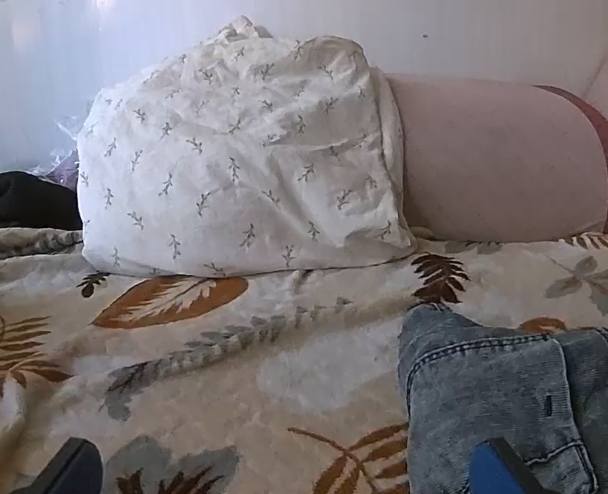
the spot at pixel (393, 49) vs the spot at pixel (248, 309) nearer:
spot at pixel (248, 309)
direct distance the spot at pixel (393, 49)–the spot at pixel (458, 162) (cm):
34.0
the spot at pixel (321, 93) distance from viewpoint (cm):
52.3
